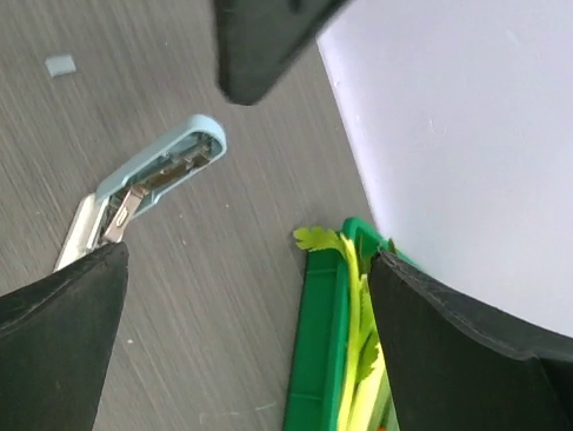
Q1. Next, the distance between the spot at x=13, y=316 and the spot at x=265, y=181. Answer in millimetres.
A1. 399

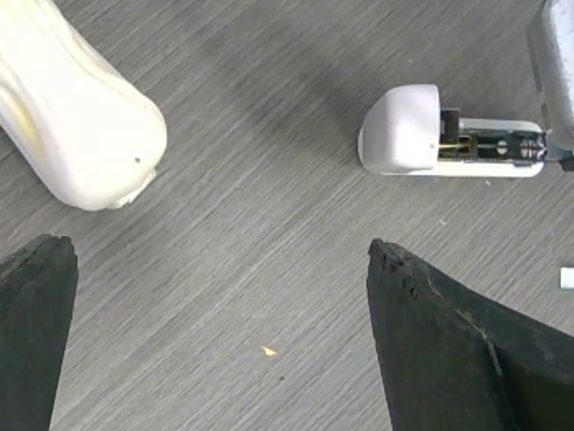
Q2. Next, the distance between the spot at x=93, y=236 and the spot at x=182, y=322. Answer in millimetres.
A2. 58

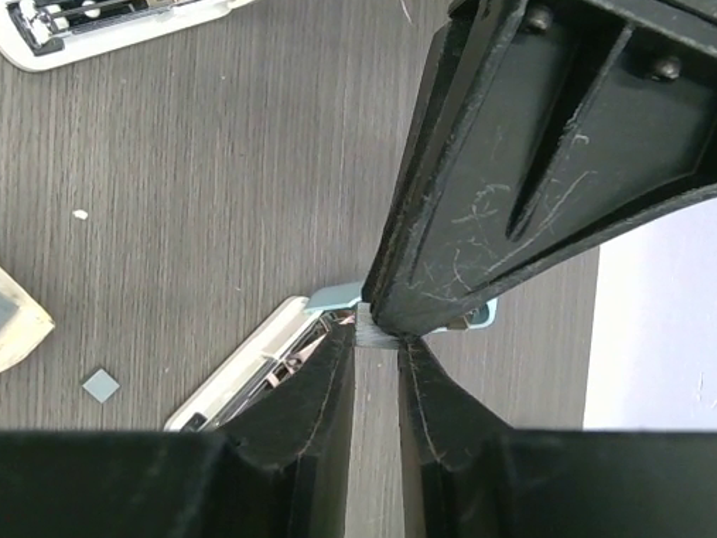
Q3. Next, the distance between the spot at x=464, y=38 and the spot at x=419, y=227. Answer in millimetres.
A3. 59

